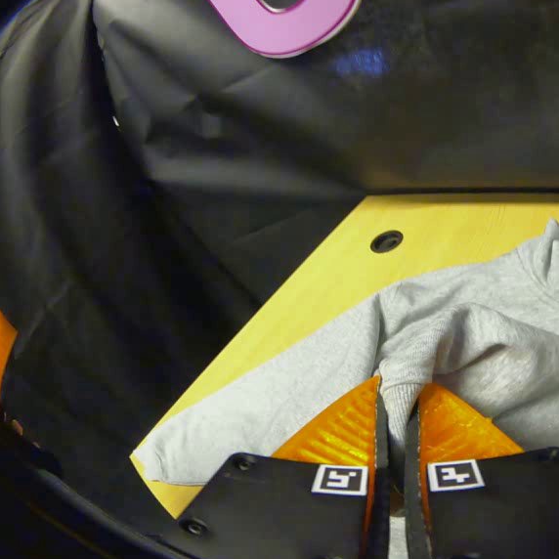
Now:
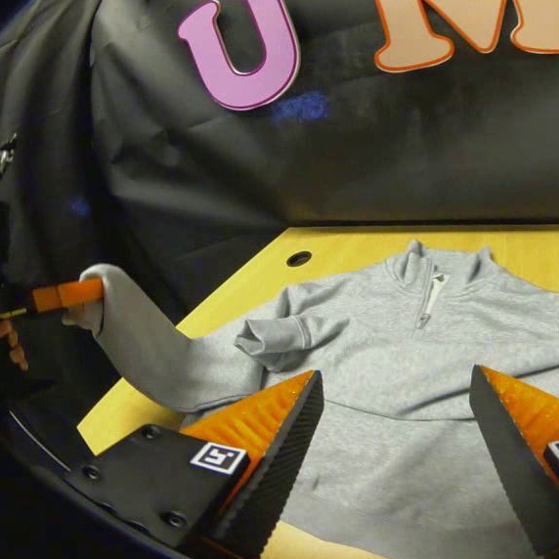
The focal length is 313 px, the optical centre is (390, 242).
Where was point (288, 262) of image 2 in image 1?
[373, 245]
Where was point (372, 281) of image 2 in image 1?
[503, 285]
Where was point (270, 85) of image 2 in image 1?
[325, 17]
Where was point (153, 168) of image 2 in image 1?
[192, 143]
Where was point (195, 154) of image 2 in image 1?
[239, 120]
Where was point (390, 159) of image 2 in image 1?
[512, 107]
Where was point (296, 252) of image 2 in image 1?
[382, 231]
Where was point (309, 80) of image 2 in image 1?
[381, 5]
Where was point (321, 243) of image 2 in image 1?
[412, 219]
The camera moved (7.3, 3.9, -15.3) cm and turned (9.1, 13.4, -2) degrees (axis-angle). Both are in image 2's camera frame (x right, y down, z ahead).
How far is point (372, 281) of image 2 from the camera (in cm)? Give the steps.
In image 1: (503, 285)
Lens distortion: too large to triangulate
Depth ~ 49.0 cm
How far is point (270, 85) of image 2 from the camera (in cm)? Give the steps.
In image 1: (325, 17)
Lens distortion: too large to triangulate
Depth ~ 47.9 cm
